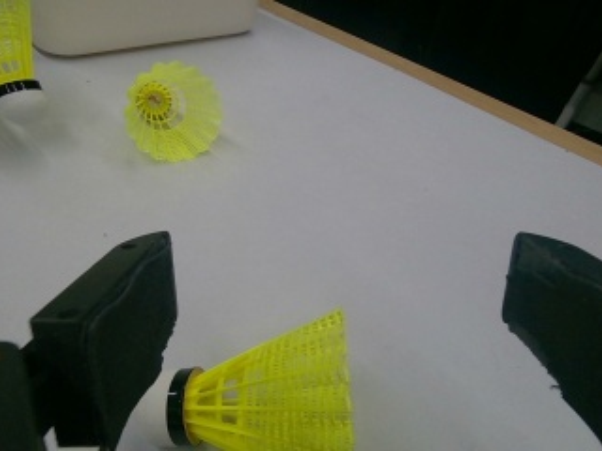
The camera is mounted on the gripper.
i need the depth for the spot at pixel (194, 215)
247 mm
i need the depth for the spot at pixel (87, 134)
292 mm
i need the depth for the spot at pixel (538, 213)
299 mm
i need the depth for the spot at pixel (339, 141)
333 mm
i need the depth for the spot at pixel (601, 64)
1325 mm
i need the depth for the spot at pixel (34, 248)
212 mm
